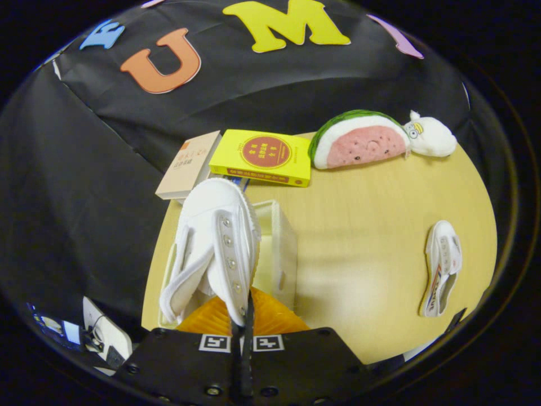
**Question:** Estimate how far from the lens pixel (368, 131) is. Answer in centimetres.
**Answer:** Roughly 37.1 centimetres from the viewpoint.

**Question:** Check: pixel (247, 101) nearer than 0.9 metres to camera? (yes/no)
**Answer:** yes

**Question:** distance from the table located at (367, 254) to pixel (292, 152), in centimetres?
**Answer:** About 35.2 centimetres, straight-line.

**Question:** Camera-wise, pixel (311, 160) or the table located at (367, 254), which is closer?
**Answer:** the table located at (367, 254)

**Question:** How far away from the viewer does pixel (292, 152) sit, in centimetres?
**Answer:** The camera is 48.8 centimetres from pixel (292, 152).

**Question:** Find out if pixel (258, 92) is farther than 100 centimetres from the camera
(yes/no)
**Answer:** no

